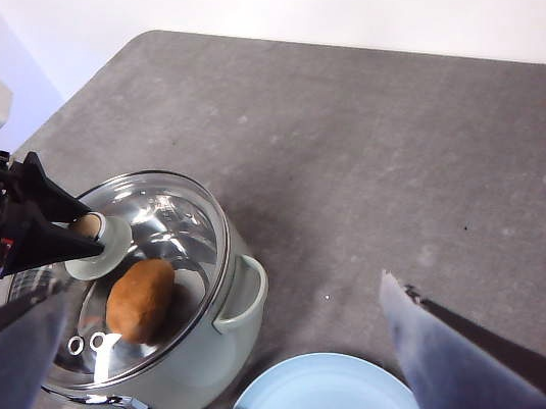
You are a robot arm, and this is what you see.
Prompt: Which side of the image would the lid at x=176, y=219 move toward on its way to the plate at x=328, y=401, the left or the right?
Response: Right

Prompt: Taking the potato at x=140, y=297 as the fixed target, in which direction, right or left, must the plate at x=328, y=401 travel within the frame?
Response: Left

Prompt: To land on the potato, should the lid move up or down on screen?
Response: Down

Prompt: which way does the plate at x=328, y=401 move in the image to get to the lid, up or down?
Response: Up

